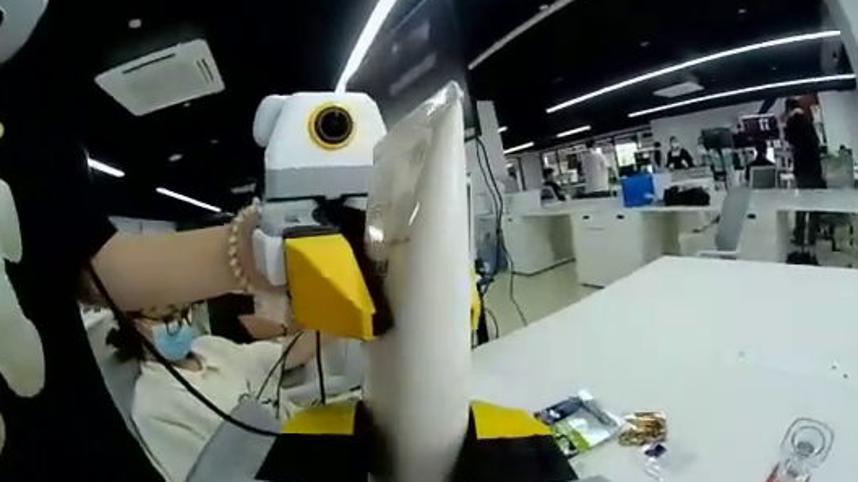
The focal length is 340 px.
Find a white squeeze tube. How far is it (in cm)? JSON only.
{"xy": [419, 364], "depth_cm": 8.4}
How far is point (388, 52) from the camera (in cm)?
77.5
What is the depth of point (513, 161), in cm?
551.2
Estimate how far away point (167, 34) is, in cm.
163.6
